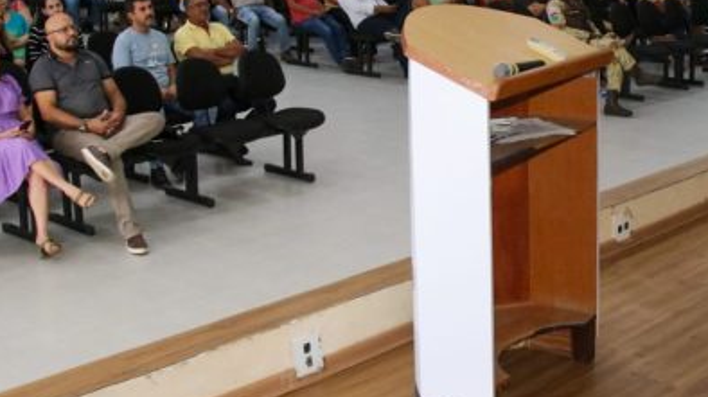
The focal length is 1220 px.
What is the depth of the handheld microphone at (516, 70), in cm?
370.1
